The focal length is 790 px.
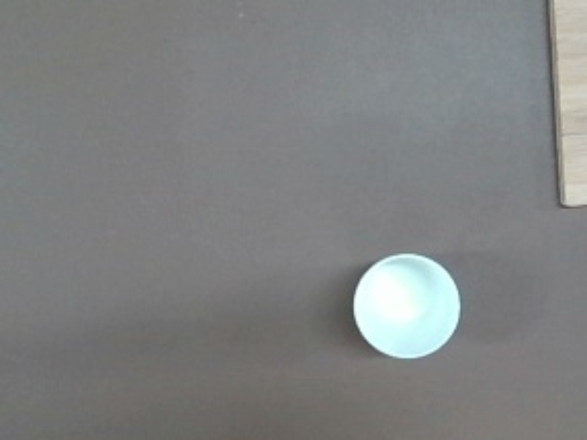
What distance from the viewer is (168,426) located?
26.46 inches

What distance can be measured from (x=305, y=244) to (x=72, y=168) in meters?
0.197

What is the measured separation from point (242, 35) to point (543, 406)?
1.271 ft

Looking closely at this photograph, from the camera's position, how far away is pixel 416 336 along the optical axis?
57.7 centimetres

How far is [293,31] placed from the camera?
0.643m

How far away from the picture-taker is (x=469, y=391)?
2.116 ft

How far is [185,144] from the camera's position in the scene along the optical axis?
657mm

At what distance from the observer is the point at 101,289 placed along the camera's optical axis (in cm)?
67.0

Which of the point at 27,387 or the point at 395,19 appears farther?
the point at 27,387

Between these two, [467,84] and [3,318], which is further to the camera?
[3,318]

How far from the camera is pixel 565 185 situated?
617mm

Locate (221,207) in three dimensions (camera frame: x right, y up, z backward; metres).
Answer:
(-0.057, 0.008, -0.657)

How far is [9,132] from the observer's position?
67.0cm

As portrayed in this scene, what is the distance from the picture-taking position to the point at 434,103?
635mm

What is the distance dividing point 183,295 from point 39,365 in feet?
0.453

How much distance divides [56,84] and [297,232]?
222 millimetres

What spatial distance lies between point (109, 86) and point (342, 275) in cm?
23.7

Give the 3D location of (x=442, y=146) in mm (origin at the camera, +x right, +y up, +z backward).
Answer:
(120, 58, -636)

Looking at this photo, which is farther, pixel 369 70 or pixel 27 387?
pixel 27 387

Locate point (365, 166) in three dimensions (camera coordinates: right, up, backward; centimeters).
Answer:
(5.8, 4.1, -64.4)

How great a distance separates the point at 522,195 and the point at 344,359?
0.648ft
